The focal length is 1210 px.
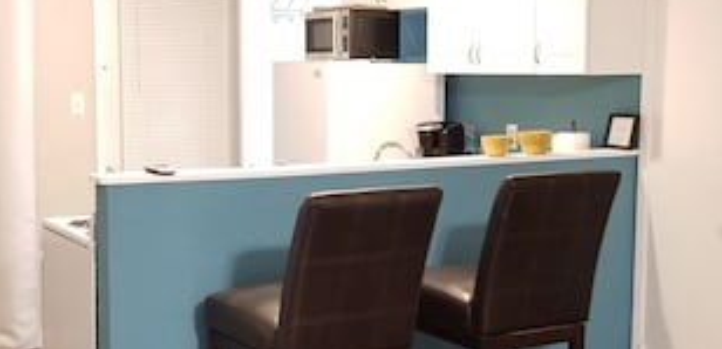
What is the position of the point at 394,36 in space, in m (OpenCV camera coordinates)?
(0.16, -0.64, 5.65)

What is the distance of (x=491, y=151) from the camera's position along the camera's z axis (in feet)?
14.4

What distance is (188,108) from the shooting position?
21.4ft

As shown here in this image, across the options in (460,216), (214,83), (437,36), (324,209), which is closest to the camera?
(324,209)

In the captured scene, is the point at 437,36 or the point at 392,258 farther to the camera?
the point at 437,36

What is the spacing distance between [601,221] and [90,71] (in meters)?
3.19

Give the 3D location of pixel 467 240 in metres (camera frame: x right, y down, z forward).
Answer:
(0.37, 0.23, 4.25)

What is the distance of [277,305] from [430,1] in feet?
7.48

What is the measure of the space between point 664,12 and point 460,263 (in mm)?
1182

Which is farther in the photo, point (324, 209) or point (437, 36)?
point (437, 36)

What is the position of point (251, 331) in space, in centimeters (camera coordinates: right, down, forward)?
(-31, 44, 338)

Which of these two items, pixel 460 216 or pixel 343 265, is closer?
pixel 343 265

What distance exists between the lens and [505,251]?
3.56 meters

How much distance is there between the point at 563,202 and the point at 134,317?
1326mm

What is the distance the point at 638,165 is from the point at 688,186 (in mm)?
269

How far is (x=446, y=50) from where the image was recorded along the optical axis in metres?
5.23

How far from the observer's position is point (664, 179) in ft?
14.6

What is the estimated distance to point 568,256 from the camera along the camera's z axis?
3709 millimetres

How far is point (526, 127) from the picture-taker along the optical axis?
17.1ft

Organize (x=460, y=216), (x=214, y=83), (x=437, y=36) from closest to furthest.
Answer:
(x=460, y=216) → (x=437, y=36) → (x=214, y=83)

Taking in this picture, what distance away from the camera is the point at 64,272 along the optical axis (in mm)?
3864

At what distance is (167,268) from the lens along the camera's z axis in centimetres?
362

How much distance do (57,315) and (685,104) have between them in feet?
7.52
